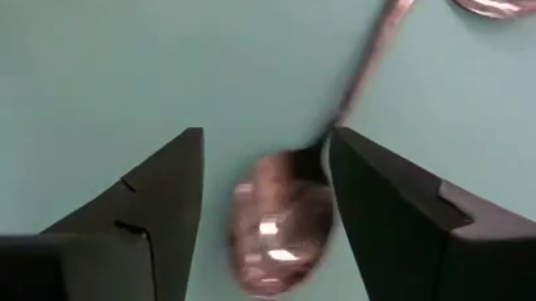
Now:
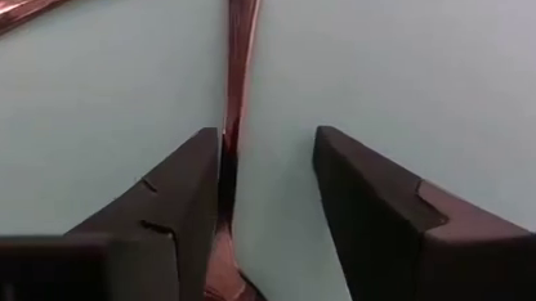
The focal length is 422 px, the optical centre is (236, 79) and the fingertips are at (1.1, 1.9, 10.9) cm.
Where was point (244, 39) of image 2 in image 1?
[377, 44]
